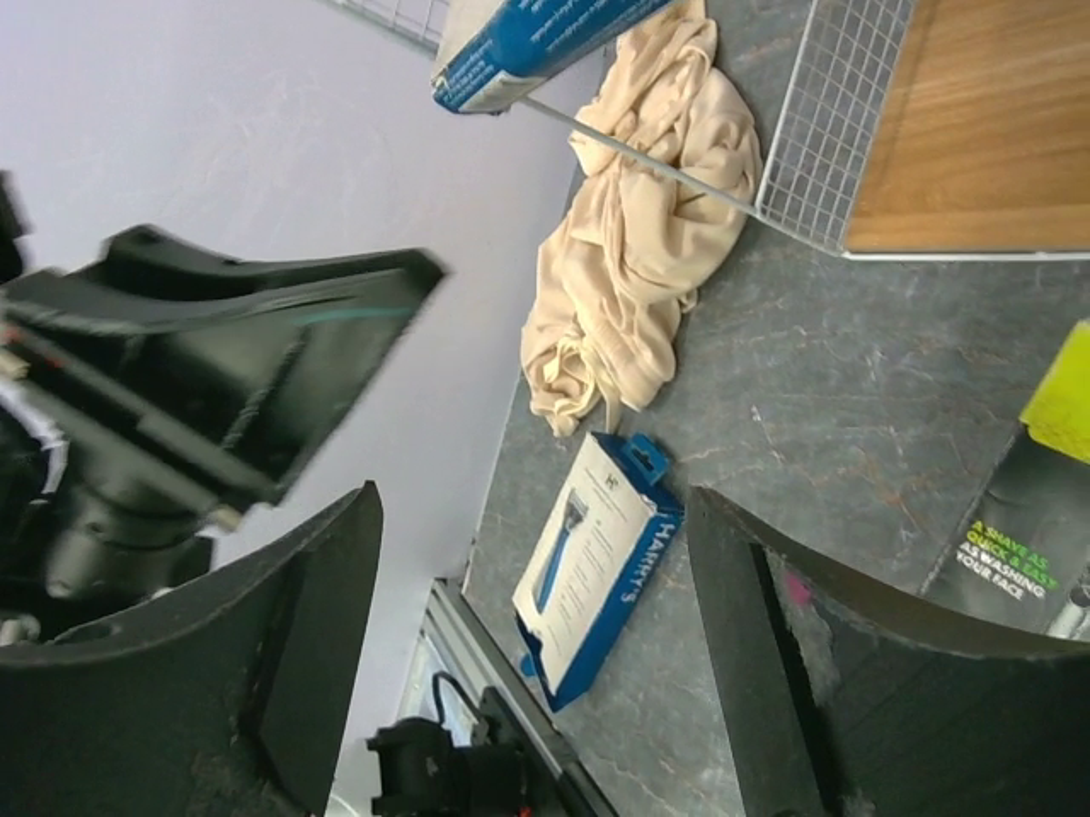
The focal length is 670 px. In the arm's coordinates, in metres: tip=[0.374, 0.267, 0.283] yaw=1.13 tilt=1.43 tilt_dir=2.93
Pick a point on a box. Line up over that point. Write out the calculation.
Box: at (615, 519)
Going straight down, the gripper lands at: (1017, 587)
Error right in the picture ≈ -0.272 m
Error up in the picture ≈ 0.096 m
Picture right, in the arm's axes = (cos(yaw), sin(yaw)) = (cos(1.13), sin(1.13)) = (0.427, 0.904)
Picture up, in the arm's axes = (-sin(yaw), cos(yaw)) = (-0.904, 0.427)
Move = error right · picture right + error up · picture up = -0.272 · (0.427, 0.904) + 0.096 · (-0.904, 0.427) = (-0.203, -0.205) m
New position = tip + move = (0.374, 0.267) + (-0.203, -0.205) = (0.171, 0.062) m
Distance to move = √((-0.203)² + (-0.205)²) = 0.289 m
Lined up to begin with (within 0.02 m)? 0.289 ≥ 0.02, so no
